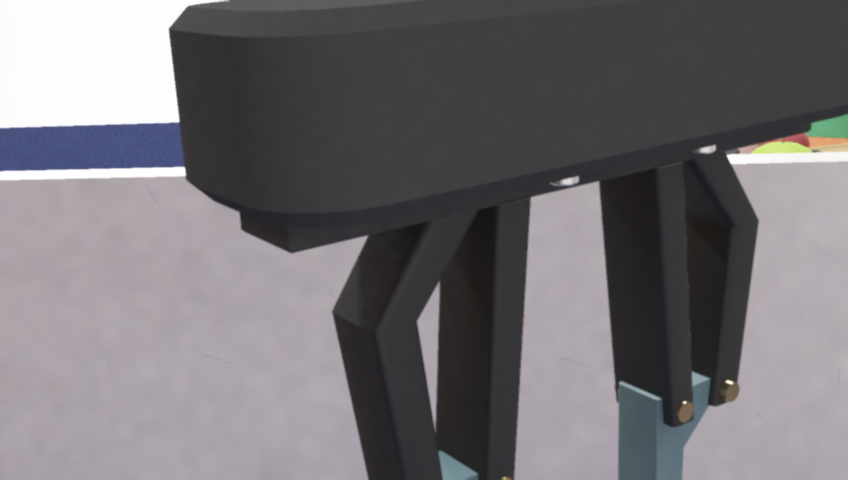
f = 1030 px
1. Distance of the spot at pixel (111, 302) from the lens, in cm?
58.8 centimeters
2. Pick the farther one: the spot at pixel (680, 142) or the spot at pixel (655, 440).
The spot at pixel (655, 440)
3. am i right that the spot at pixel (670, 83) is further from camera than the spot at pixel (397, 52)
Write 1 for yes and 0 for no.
1
